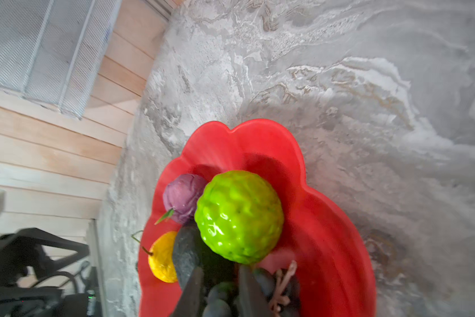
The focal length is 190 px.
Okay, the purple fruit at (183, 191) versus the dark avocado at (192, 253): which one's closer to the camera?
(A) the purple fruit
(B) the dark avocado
B

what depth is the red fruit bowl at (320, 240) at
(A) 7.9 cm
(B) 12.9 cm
B

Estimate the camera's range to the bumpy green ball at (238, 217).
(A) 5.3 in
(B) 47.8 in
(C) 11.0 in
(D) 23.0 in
A

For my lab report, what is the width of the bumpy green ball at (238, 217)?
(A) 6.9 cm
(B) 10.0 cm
A

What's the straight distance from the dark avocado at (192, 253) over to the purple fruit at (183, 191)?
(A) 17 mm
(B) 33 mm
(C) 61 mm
C

